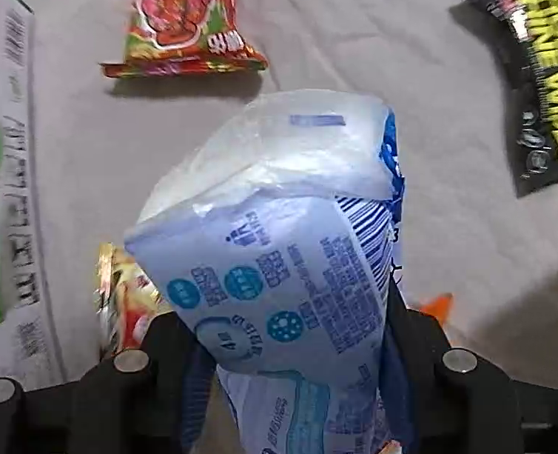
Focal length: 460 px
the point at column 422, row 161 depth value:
0.288 metres
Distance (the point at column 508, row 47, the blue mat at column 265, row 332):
Not visible
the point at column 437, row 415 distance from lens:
0.071 metres
